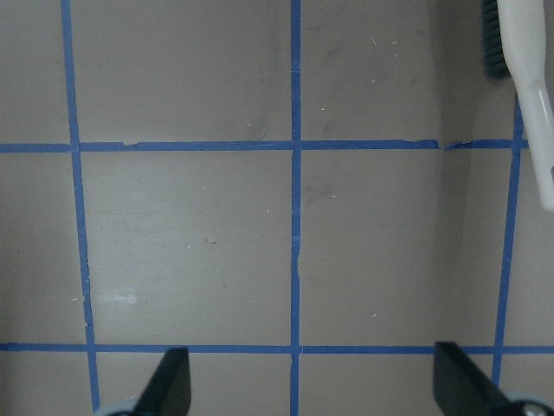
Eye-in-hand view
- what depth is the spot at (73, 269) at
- 46.5 cm
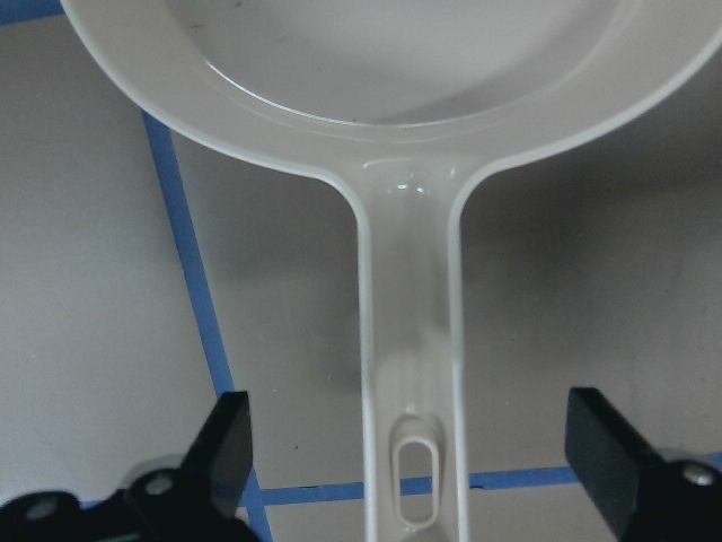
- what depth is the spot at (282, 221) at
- 22.0 cm
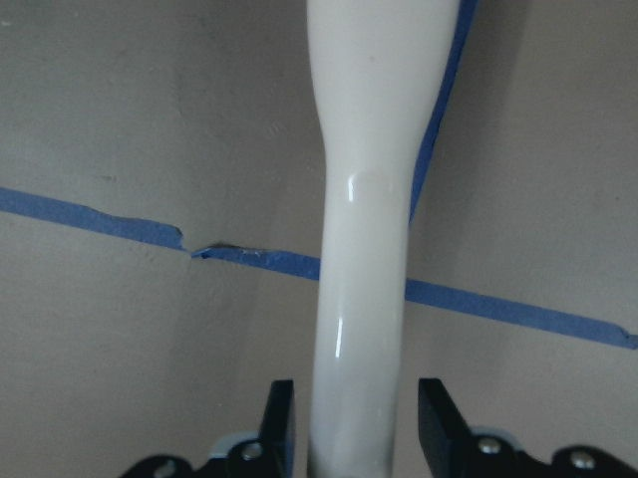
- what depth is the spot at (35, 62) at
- 16.7 cm
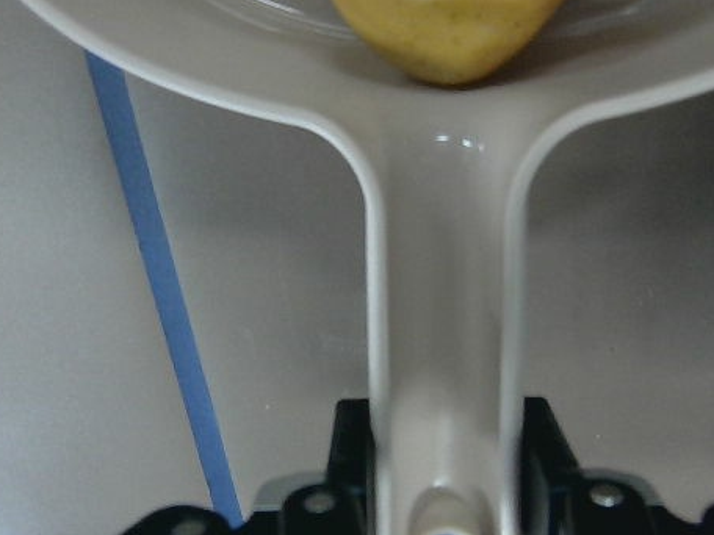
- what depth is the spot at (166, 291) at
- 23.4 cm
